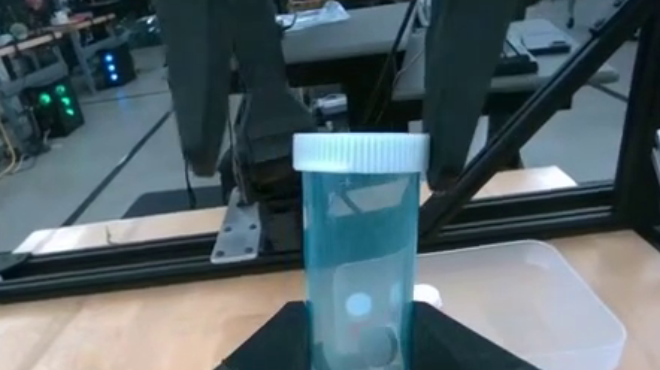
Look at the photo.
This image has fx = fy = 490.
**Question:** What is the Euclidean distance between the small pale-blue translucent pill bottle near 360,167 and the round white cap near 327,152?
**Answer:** Approximately 0.7 centimetres.

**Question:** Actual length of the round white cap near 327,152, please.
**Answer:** Approximately 2.5 centimetres.

